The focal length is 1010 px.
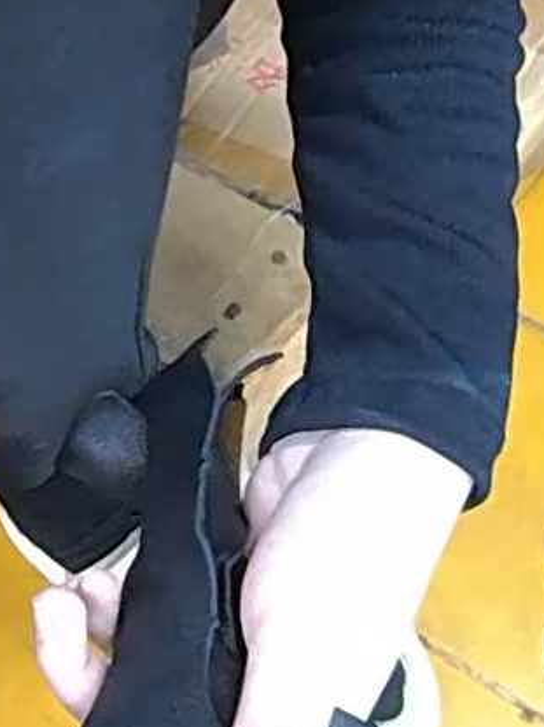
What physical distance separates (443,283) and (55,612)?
12.7cm

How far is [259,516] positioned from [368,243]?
0.079 meters

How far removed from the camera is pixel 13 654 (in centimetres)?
46.1

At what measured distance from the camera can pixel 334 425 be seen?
25.8 cm

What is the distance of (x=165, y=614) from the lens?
24.1cm

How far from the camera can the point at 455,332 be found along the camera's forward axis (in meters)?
0.259

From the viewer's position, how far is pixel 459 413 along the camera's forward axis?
0.820 feet

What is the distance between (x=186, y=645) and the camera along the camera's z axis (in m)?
0.233

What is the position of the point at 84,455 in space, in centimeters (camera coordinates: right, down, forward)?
(-6.1, 3.0, 33.1)

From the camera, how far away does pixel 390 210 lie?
279 millimetres

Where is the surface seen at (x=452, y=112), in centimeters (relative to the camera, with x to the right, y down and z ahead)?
(4.9, -6.7, 28.5)

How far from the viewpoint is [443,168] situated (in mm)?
278

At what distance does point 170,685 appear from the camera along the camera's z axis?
227 mm

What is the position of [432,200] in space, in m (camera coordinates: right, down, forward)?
(0.043, -0.043, 0.275)
